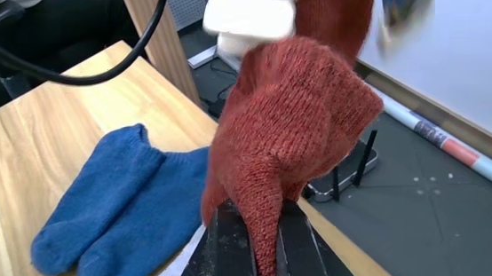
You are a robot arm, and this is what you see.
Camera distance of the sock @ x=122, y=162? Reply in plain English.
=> From the lens, the sock @ x=122, y=162 is about 0.361 metres away.
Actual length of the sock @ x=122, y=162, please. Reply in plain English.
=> Tip to tip, the sock @ x=122, y=162 measures about 0.166 metres.
